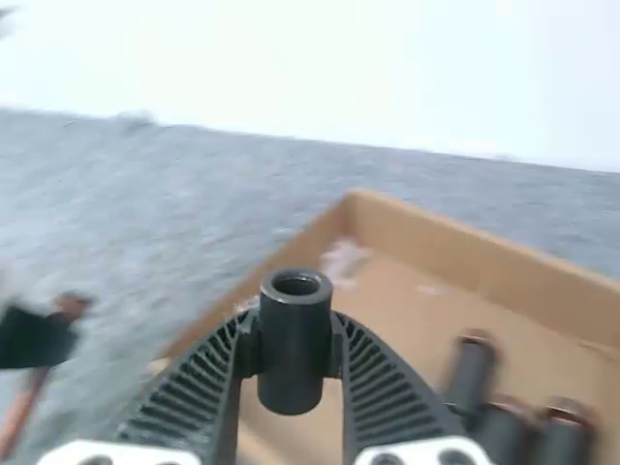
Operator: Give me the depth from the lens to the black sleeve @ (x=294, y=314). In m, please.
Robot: 0.10 metres
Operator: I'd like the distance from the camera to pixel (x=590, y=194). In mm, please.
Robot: 330 millimetres
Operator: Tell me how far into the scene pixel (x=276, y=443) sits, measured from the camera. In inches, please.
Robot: 7 inches
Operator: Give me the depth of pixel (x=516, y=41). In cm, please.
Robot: 32 centimetres
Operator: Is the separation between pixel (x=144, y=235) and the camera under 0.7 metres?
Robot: yes
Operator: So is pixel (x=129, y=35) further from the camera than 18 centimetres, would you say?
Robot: yes
